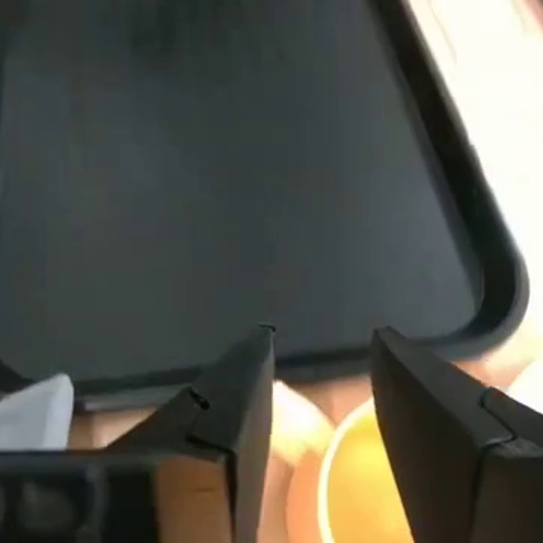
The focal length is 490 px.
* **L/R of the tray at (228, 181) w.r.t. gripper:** left
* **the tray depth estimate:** 34.0 centimetres
